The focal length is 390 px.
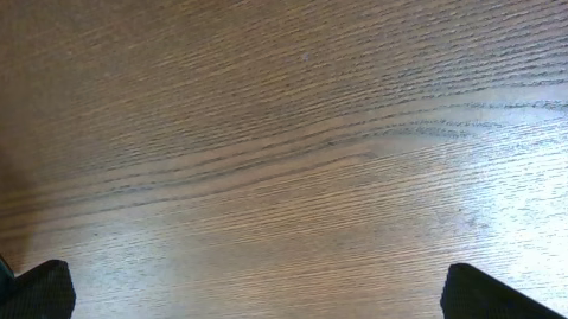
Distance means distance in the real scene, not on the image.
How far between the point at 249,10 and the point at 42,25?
0.362ft

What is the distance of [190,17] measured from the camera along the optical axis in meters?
0.180

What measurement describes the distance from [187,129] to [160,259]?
0.103 metres

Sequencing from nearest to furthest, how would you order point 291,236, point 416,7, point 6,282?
point 416,7, point 291,236, point 6,282

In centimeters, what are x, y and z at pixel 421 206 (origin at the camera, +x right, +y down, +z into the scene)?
(7.6, 2.6, 22.1)

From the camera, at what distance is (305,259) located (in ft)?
0.810

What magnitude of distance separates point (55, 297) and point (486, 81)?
0.621ft

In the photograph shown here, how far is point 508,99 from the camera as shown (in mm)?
187

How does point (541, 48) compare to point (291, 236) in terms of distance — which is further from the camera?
point (291, 236)

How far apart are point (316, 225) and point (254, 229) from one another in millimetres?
38

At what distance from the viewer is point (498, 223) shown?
0.221 metres

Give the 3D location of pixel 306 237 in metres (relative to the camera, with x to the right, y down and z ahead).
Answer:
(0.013, 0.047, 0.239)

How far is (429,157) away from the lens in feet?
0.673

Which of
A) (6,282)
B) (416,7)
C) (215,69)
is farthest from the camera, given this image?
(6,282)

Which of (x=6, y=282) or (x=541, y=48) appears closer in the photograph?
(x=541, y=48)

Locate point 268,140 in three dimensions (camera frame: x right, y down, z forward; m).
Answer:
(-0.009, -0.010, 0.209)

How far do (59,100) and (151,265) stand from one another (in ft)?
0.411

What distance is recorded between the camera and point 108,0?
179 millimetres

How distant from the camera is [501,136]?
0.197 meters

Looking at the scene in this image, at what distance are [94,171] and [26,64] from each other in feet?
0.234

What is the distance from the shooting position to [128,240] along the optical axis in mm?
255

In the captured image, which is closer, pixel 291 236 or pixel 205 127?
pixel 205 127

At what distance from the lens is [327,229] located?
234mm
